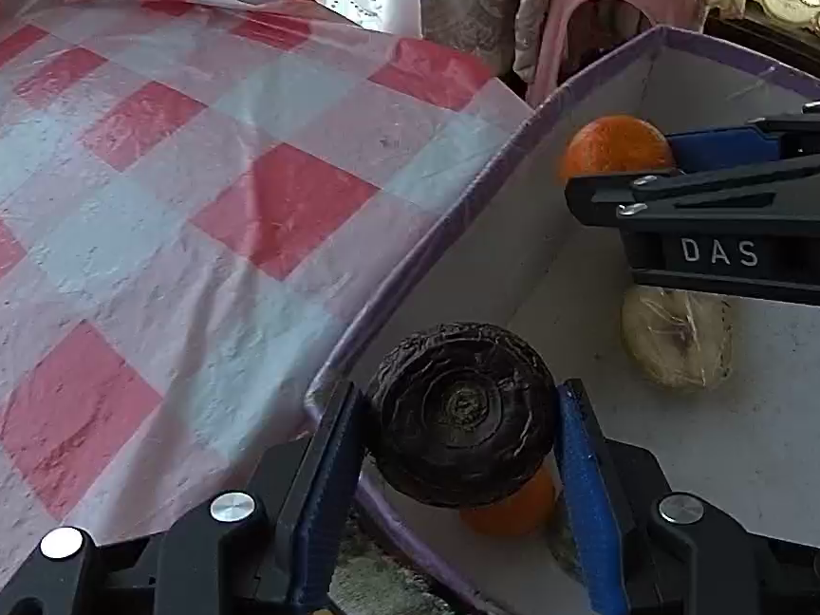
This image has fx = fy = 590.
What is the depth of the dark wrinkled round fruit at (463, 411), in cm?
12.3
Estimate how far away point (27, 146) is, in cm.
24.8
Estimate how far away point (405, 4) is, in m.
1.122
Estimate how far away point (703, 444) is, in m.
0.269
